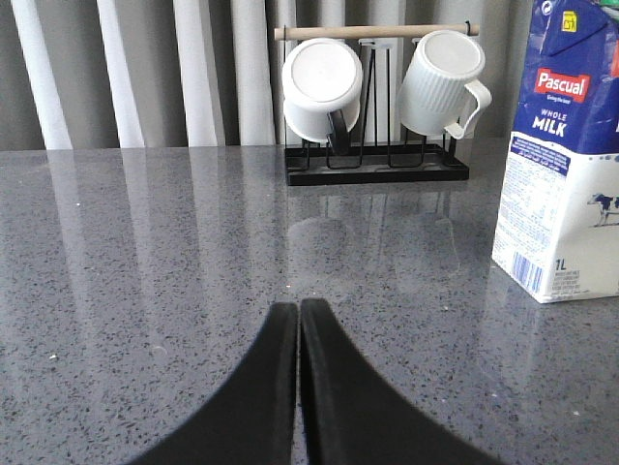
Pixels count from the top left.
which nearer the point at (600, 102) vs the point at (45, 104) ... The point at (600, 102)
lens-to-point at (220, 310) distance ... 33.1 cm
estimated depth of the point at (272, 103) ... 72.9 cm
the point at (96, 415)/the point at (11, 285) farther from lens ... The point at (11, 285)
